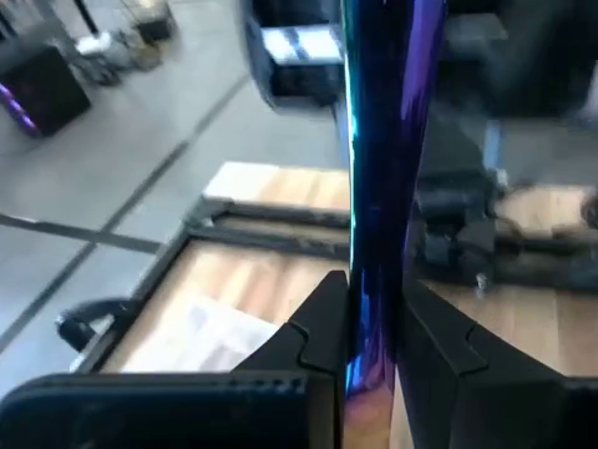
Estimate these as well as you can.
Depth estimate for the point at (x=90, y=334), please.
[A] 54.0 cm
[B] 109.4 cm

A

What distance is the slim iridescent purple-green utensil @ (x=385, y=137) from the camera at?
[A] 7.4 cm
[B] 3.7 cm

A

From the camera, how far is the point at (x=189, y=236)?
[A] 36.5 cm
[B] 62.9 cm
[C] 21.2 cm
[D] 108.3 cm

B

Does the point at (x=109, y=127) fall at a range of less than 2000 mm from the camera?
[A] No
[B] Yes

A

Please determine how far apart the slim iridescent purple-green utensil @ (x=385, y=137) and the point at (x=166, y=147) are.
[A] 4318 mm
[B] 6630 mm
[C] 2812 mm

C

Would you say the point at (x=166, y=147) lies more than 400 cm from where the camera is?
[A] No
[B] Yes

A

